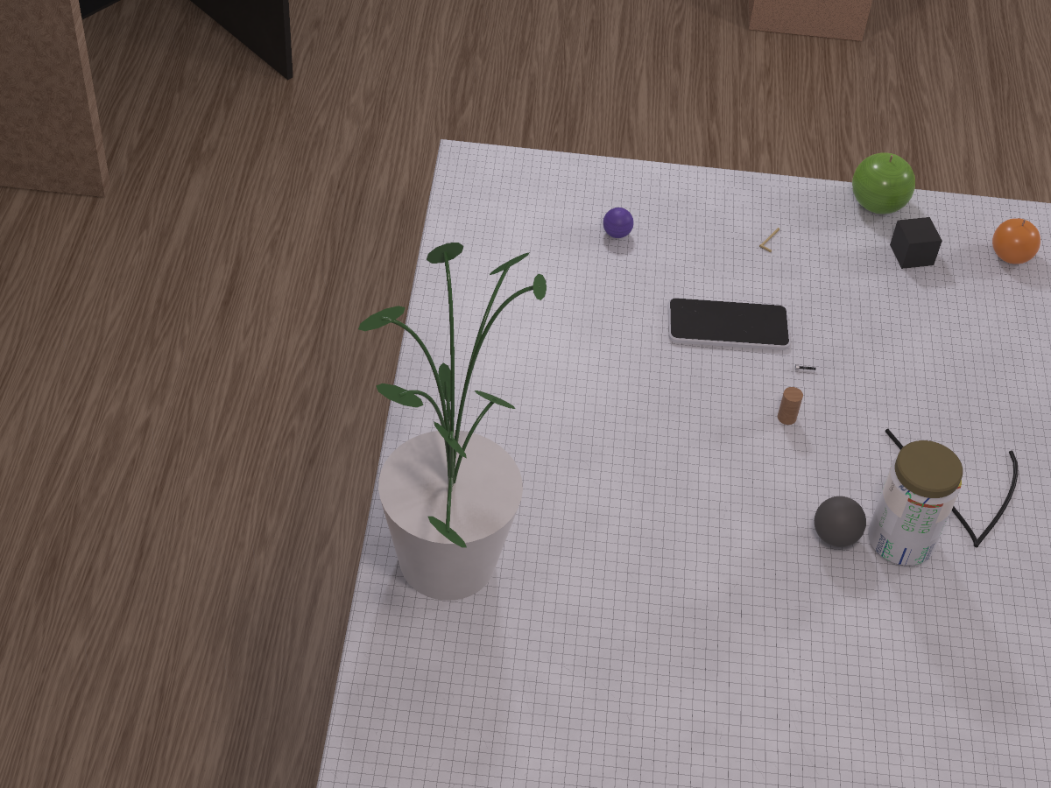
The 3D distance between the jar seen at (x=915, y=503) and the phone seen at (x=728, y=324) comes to 40 cm.
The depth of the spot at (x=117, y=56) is 341 cm.
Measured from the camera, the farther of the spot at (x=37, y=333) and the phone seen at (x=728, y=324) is the spot at (x=37, y=333).
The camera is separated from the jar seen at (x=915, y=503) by 174 cm.
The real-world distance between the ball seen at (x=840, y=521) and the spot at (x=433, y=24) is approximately 205 cm.
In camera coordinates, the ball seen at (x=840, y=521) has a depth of 180 cm.
